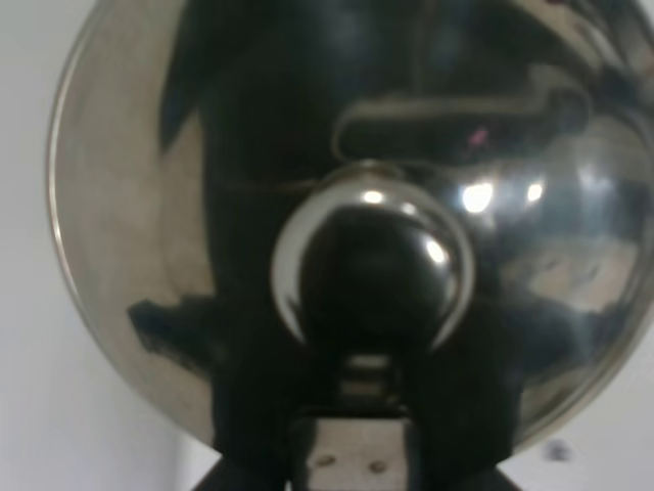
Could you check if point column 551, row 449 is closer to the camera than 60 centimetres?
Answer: yes
